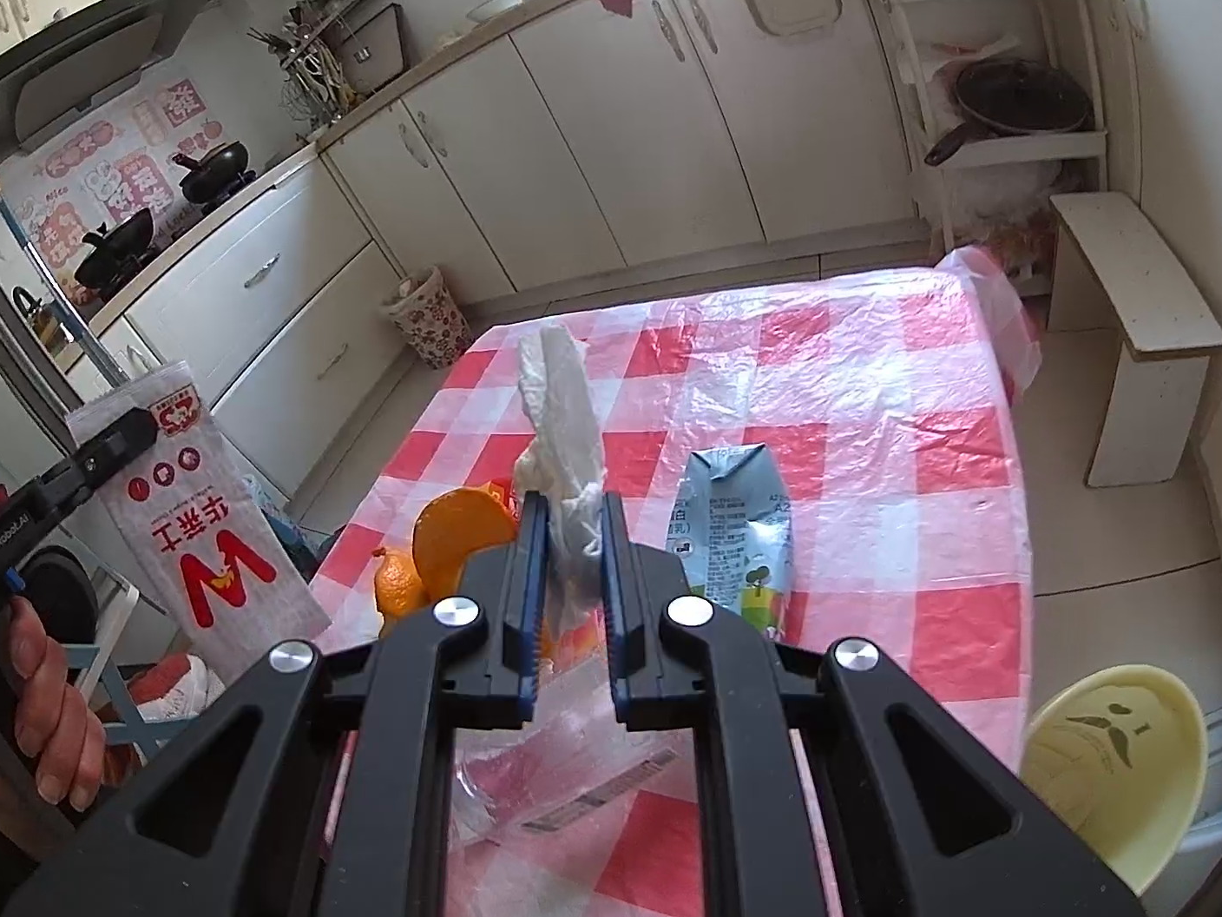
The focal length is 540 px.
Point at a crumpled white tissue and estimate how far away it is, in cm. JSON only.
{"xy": [561, 405], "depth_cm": 12.4}
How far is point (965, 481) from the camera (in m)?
0.224
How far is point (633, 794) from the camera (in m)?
0.189
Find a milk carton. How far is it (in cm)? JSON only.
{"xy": [735, 537], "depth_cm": 24.0}
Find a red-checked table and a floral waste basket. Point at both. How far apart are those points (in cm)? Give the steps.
Red-checked table: at (921, 457), depth ≈ 25.0 cm
Floral waste basket: at (425, 318), depth ≈ 149.4 cm
Gap across the image ≈ 65.9 cm
Depth gap = 149.4 - 25.0 = 124.4 cm
Total distance = √(gap across the image² + depth gap²) = √(65.9² + 124.4²) = 140.8 cm
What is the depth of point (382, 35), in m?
1.504
